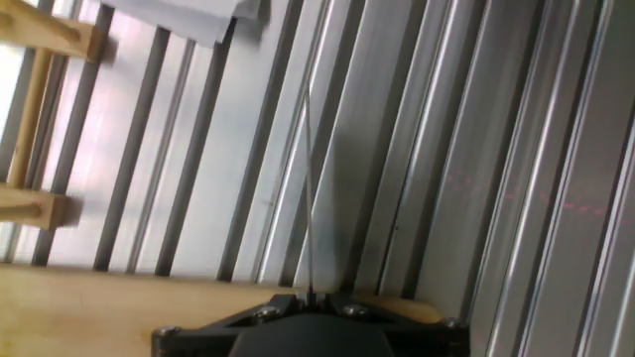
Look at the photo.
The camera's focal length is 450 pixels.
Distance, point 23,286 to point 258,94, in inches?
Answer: 7.3
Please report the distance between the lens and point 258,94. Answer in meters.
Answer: 0.292
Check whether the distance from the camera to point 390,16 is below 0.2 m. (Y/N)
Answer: N
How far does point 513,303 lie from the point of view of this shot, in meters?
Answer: 0.292
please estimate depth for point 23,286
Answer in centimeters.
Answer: 27.4
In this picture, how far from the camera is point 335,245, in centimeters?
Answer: 29.2
